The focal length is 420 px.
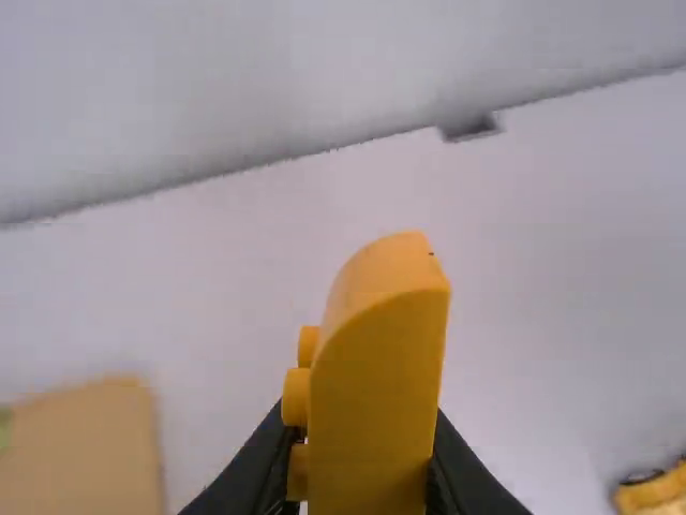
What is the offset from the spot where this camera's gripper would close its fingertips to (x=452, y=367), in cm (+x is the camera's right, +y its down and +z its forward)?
(7.7, 4.7, 22.9)

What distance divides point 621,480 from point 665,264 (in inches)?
7.60

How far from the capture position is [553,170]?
0.423 m

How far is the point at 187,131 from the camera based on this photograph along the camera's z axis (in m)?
0.393

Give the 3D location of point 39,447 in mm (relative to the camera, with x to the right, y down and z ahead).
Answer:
(-221, 131, 292)

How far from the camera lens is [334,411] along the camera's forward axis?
6.5cm

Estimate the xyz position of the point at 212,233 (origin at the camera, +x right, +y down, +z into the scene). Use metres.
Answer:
(-0.129, -0.026, 0.386)

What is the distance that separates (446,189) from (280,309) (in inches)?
7.80

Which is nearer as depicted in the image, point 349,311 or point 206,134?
point 349,311

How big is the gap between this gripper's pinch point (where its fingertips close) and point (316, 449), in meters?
0.029

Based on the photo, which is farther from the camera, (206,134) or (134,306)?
(206,134)

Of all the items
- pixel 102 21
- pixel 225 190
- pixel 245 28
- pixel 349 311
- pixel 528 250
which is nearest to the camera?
pixel 349 311

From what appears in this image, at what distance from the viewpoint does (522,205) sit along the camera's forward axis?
1.314ft

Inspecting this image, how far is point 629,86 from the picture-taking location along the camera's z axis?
19.16 inches

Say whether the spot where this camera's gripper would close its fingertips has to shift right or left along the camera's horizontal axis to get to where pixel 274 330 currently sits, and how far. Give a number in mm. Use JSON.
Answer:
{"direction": "left", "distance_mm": 63}

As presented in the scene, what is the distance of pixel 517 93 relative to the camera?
19.13 inches

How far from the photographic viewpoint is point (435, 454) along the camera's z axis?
0.224 feet

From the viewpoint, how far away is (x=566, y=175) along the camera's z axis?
0.419 metres

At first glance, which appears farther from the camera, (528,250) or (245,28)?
(528,250)

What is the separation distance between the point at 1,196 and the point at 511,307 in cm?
47.4

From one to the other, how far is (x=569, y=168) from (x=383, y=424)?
1.429 feet

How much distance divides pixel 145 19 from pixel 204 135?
0.114m

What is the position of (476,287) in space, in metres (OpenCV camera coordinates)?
(0.106, 0.022, 0.358)

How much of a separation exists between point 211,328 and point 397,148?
0.840 feet

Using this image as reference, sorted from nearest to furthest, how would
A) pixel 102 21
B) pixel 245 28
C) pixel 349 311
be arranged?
pixel 349 311, pixel 102 21, pixel 245 28

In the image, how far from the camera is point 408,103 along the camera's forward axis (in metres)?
0.449

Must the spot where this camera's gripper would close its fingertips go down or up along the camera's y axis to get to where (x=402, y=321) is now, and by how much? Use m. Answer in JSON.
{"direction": "up", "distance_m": 0.026}
